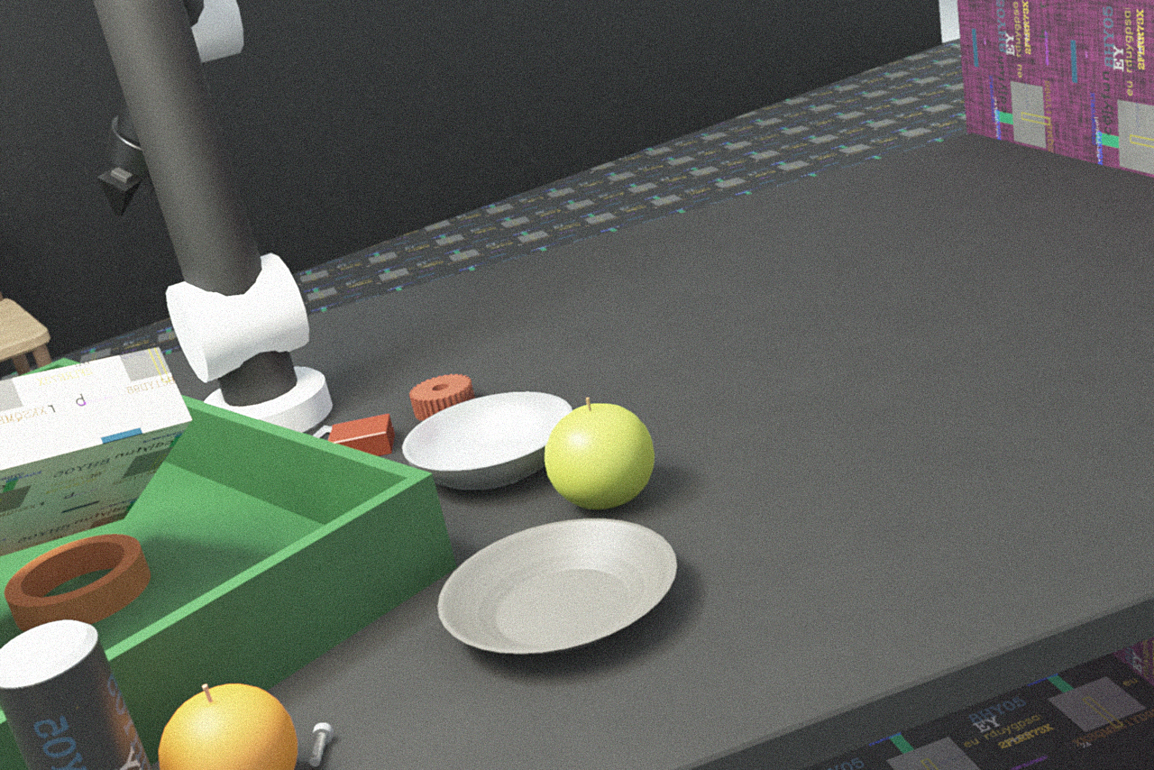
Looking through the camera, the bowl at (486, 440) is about 107.0 centimeters away.
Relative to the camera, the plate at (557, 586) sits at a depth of 84.2 centimeters.
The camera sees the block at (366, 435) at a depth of 109.5 centimeters.
